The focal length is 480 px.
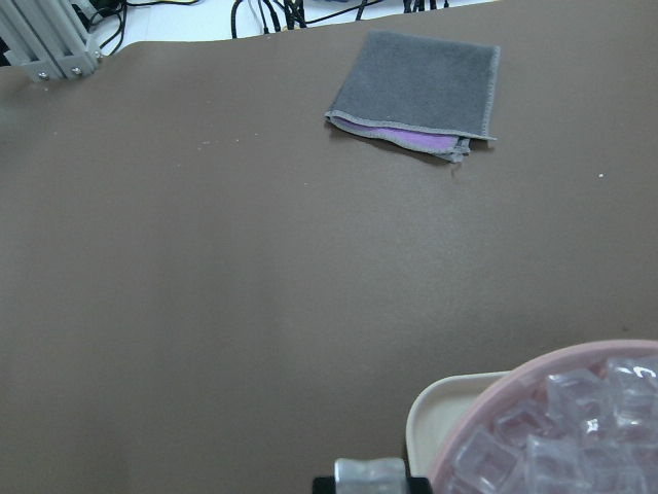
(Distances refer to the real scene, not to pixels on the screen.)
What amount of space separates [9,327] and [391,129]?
325 millimetres

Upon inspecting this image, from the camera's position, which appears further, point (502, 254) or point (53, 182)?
point (53, 182)

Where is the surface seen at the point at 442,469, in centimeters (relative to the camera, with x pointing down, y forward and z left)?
(9.2, 19.5, -4.6)

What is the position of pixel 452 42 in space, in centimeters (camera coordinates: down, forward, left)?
(-18.4, 43.2, -11.1)

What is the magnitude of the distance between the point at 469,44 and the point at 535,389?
1.085ft

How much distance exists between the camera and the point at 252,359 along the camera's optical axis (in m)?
0.314

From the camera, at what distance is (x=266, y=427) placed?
291 millimetres

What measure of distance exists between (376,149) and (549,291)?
17.1cm

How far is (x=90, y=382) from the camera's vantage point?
1.034 feet

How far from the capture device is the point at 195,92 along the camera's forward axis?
445mm

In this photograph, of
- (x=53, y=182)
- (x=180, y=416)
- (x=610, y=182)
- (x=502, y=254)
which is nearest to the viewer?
(x=180, y=416)

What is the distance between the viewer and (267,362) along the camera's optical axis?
312 mm

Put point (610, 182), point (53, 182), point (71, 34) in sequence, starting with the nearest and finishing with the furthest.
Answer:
point (610, 182) → point (53, 182) → point (71, 34)

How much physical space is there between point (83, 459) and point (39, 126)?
12.18 inches

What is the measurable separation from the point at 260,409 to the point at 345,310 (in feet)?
0.276

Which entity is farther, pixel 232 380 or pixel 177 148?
pixel 177 148

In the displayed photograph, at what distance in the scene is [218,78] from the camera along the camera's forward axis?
452 millimetres

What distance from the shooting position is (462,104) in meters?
0.398

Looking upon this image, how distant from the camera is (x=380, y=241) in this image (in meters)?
0.350

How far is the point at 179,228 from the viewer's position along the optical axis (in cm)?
37.0

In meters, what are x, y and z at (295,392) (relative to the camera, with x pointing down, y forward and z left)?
(0.093, 0.301, 0.022)

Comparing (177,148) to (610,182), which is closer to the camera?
(610,182)

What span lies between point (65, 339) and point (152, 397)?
3.23 inches
